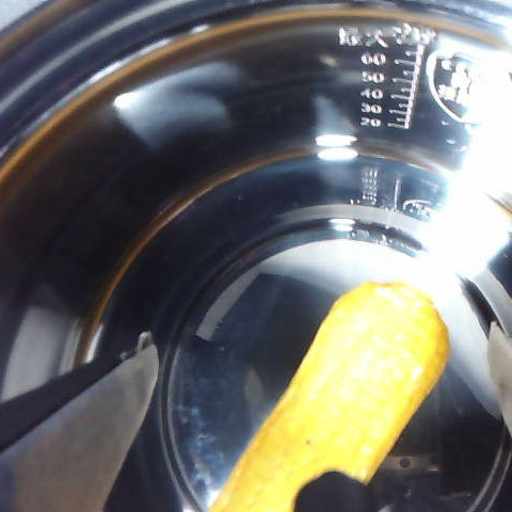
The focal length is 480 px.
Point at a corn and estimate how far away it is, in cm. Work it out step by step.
Pixel: (350, 394)
Endpoints: (289, 384), (391, 447)
Apparent size = sqrt((391 - 289)^2 + (447 - 384)^2) = 120 px
Real size: about 3.6 cm
Depth = focal length * real size / apparent size = 480 * 3.6 / 120 = 14.4 cm
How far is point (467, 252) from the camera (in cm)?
19.0
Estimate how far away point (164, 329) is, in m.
0.196
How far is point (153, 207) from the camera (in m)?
0.172
